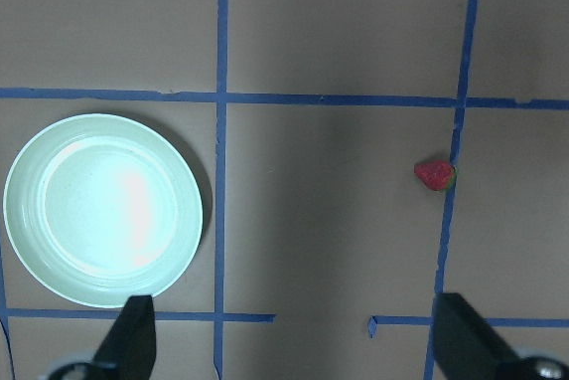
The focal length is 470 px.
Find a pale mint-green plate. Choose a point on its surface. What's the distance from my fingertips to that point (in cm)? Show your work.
Where the fingertips would meet: at (292, 308), depth ≈ 15.9 cm
Pale mint-green plate: at (104, 211), depth ≈ 48.3 cm
Forward = object depth − fingertip depth = 48.3 − 15.9 = 32.4 cm
Right of the fingertips ≈ -17.2 cm
Down from the fingertips ≈ -2.2 cm
Distance = √(forward² + right² + down²) = √(32.4² + (-17.2)² + (-2.2)²) = 36.7 cm
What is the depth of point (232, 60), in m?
0.455
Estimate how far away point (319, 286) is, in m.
0.505
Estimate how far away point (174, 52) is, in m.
0.453
